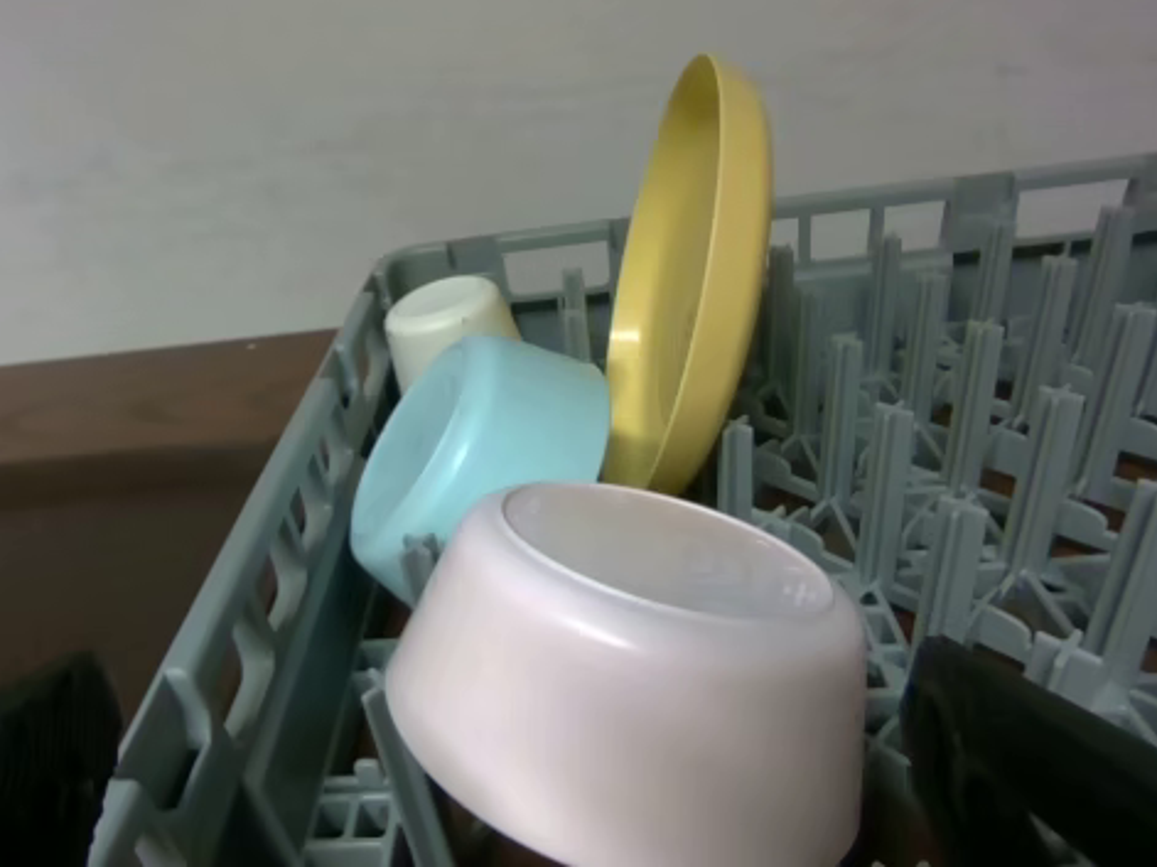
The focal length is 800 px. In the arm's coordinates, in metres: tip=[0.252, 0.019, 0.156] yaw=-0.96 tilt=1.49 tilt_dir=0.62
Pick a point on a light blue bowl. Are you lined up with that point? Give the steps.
Light blue bowl: at (497, 423)
Going straight down, the gripper lands: below the picture
Gap right in the picture ≈ -0.009 m
Gap up in the picture ≈ 0.161 m
Picture right, in the arm's axes = (cos(yaw), sin(yaw)) = (cos(-0.96), sin(-0.96)) = (0.574, -0.819)
Picture up, in the arm's axes = (-sin(yaw), cos(yaw)) = (0.819, 0.574)
Move = gap right · picture right + gap up · picture up = -0.009 · (0.574, -0.819) + 0.161 · (0.819, 0.574) = (0.127, 0.100) m
New position = tip + move = (0.252, 0.019) + (0.127, 0.100) = (0.379, 0.119) m
Distance to move = √(0.127² + 0.100²) = 0.162 m
Lined up (within 0.02 m)? 0.162 ≥ 0.02, so no
